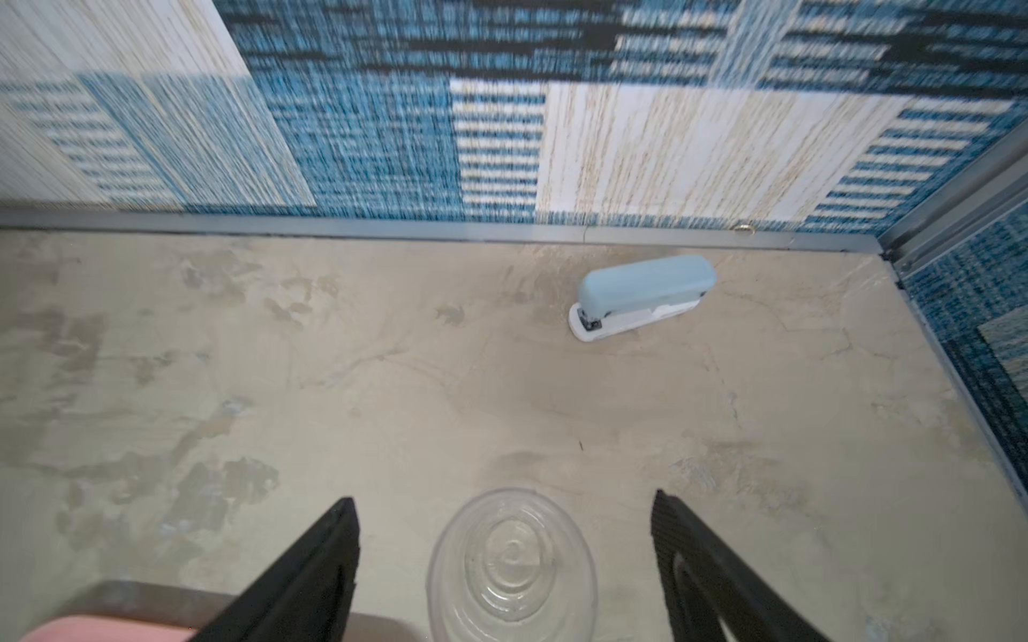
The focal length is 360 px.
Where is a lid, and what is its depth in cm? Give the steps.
Position in the image: (512, 573)
Edges: (430, 564), (592, 564)
Span in pixels = 592 - 430 = 162 px
Physical span ≈ 9.5 cm
Distance = focal length * physical span / span in pixels = 360 * 9.5 / 162 = 21.1 cm
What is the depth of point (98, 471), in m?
0.231
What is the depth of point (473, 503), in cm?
22.7
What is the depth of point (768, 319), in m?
0.292
